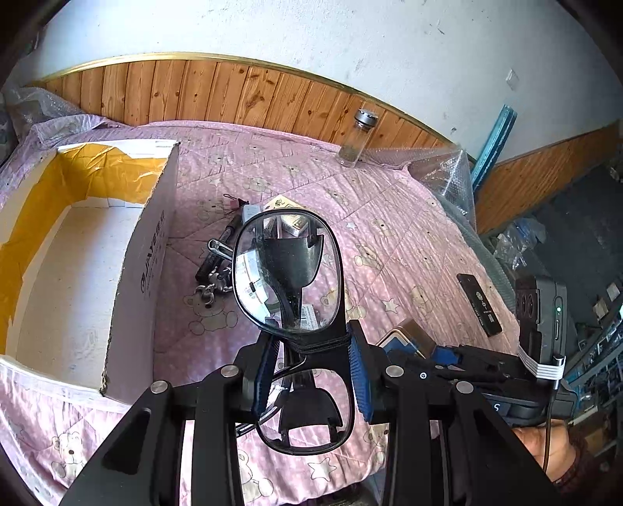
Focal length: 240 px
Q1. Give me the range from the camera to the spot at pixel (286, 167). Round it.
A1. The camera depth at the spot at pixel (286, 167) is 55 centimeters.

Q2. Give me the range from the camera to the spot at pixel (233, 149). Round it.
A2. The camera depth at the spot at pixel (233, 149) is 53 centimeters.

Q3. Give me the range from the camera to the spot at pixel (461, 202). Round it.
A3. The camera depth at the spot at pixel (461, 202) is 89 centimeters.

